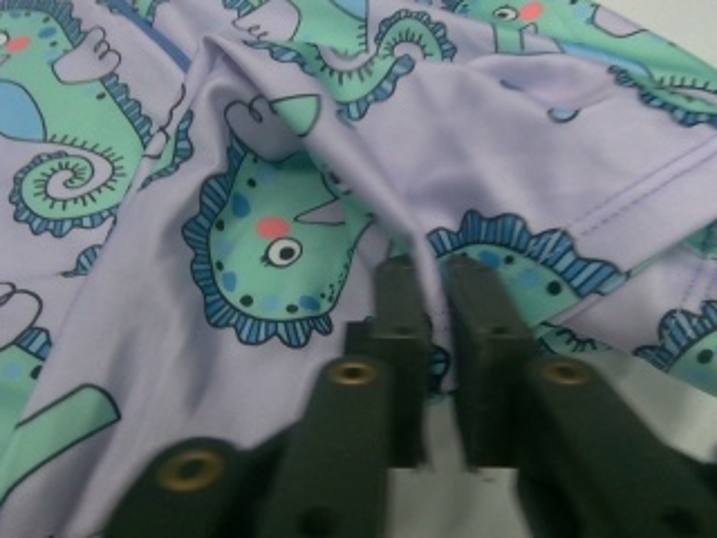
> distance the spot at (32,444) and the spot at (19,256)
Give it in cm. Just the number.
6.7
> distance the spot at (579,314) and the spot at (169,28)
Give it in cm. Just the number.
16.8
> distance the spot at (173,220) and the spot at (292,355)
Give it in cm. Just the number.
3.3
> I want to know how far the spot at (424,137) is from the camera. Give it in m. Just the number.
0.102
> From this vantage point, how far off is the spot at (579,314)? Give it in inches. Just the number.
3.3
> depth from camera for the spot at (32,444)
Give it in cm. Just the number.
8.7
